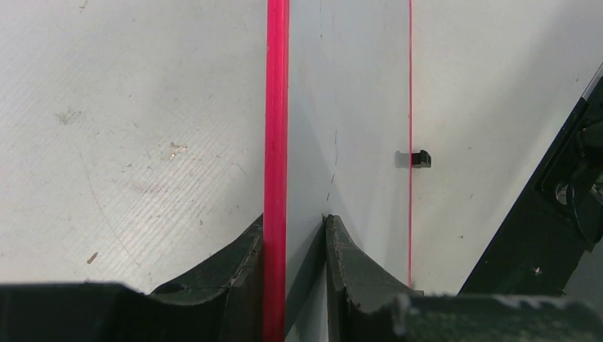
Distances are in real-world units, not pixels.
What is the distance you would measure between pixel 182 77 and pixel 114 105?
0.219 ft

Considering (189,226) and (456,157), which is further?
(456,157)

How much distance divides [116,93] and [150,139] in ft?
0.167

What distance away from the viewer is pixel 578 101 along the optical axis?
457 mm

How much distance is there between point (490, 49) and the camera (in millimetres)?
427

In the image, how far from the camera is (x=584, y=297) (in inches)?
17.71

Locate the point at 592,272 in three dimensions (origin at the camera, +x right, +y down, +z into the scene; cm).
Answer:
(39.2, 13.6, 45.5)

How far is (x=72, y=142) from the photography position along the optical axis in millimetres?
322

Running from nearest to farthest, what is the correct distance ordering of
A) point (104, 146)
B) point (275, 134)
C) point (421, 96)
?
point (275, 134) → point (104, 146) → point (421, 96)

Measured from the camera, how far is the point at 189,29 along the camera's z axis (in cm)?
34.8

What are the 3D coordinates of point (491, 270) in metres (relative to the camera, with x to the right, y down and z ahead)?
(0.232, 0.121, 0.418)

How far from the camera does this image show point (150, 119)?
33.8 cm

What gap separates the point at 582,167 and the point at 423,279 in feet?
0.860

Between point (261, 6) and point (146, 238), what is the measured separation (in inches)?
10.05

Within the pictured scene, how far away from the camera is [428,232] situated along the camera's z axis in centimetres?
40.1

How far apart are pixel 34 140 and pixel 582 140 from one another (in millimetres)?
606

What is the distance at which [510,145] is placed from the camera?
43.0 cm

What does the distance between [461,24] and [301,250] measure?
1.333ft

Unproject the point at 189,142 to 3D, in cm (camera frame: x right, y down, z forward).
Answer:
(-10.7, -2.7, 34.5)

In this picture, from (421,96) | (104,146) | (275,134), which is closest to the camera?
(275,134)

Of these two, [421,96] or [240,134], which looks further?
[421,96]

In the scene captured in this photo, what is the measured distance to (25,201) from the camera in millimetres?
313

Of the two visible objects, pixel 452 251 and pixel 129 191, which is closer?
pixel 129 191
